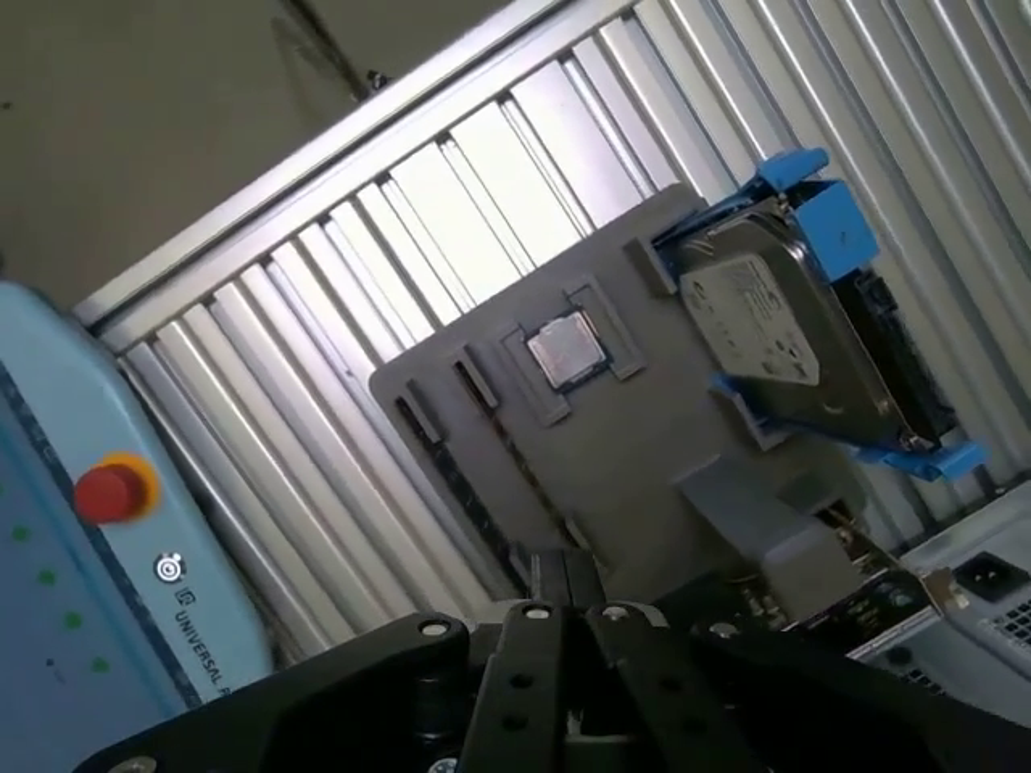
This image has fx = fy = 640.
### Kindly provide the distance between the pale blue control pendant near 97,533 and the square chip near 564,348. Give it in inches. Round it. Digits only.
11

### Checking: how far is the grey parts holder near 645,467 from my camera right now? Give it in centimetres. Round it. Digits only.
36

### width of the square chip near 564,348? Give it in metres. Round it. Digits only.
0.03

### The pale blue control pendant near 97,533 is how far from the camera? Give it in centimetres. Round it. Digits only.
34

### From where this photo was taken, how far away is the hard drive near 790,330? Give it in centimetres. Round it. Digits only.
24

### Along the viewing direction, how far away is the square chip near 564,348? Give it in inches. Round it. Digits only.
13

